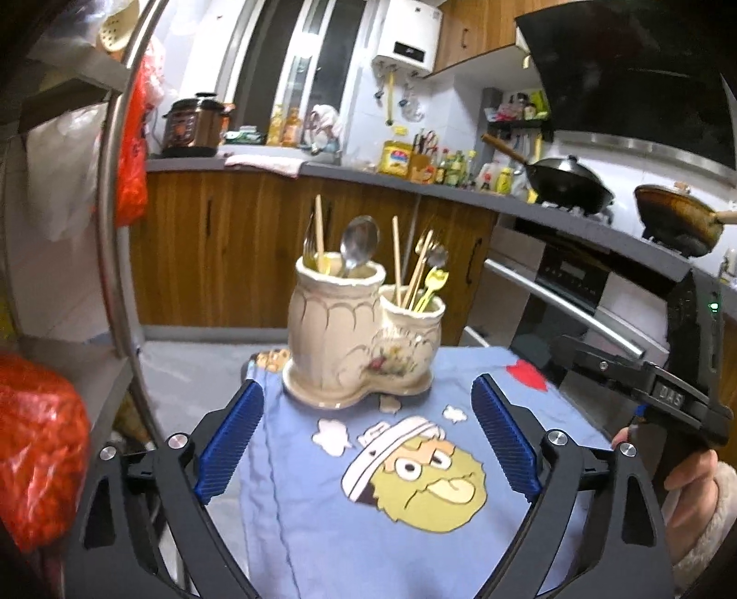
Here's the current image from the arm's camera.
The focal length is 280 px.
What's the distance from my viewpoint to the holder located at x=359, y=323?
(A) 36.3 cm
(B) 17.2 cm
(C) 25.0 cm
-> C
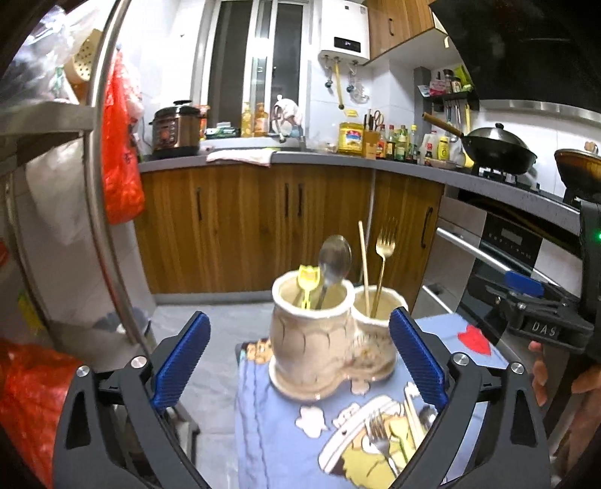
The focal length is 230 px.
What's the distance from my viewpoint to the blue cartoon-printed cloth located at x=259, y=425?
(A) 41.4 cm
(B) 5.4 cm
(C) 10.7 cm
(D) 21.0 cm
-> D
